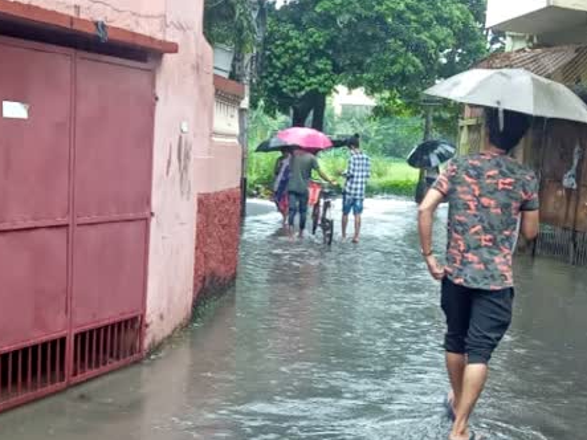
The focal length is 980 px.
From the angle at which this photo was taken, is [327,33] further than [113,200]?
Yes

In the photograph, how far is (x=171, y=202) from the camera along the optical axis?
26.2ft

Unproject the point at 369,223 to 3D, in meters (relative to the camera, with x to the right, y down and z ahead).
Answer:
(1.79, 0.08, 23.21)

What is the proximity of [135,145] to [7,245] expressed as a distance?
64.2 inches

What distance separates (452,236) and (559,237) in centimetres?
1146

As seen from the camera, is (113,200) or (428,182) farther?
(428,182)

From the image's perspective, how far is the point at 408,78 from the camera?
86.4 ft

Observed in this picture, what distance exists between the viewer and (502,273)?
579cm

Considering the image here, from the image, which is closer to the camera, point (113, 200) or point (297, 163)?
point (113, 200)

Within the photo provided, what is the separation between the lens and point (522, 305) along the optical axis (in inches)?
460

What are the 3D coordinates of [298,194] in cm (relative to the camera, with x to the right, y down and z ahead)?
(10, -47, 1809)

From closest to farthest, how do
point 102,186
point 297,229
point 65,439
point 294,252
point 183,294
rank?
1. point 65,439
2. point 102,186
3. point 183,294
4. point 294,252
5. point 297,229

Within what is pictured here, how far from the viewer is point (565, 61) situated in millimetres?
17727

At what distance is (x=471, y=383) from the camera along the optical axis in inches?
227

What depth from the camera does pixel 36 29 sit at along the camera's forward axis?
6.17 m

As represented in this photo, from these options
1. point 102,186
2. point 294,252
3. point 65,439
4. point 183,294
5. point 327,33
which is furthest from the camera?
point 327,33

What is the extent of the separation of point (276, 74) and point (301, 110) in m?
1.74

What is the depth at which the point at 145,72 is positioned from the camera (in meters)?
7.35

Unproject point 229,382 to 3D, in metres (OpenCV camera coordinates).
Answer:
(-0.47, 1.21, 7.23)

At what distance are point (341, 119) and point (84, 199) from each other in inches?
2020

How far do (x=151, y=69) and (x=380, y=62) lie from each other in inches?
759

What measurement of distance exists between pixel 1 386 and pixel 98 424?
0.70 metres

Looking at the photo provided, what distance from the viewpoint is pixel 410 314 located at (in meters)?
10.6
